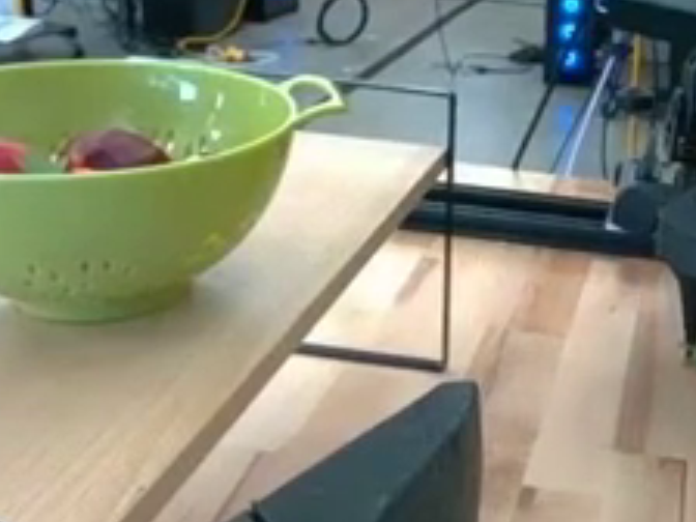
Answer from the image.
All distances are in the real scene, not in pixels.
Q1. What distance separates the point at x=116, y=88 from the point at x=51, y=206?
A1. I get 5 inches.

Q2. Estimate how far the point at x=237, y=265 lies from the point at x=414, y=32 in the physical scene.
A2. roughly 147 inches

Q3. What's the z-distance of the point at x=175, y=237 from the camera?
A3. About 15 inches.

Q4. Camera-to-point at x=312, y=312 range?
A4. It's 16 inches away.

